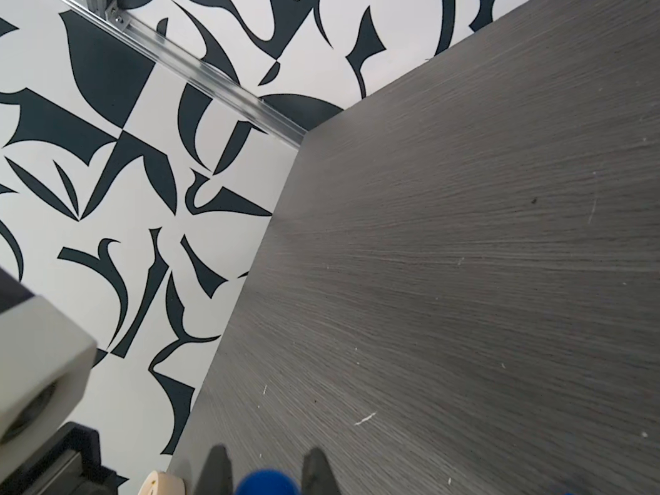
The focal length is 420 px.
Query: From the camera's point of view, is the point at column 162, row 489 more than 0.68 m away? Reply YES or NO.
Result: NO
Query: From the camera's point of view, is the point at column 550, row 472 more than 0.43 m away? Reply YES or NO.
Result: NO
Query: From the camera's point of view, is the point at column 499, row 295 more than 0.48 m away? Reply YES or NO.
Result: NO
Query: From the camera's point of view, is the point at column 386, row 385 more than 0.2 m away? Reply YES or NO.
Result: YES
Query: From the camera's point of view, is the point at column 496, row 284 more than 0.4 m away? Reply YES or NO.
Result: NO
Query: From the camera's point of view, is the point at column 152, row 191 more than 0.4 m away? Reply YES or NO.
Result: YES
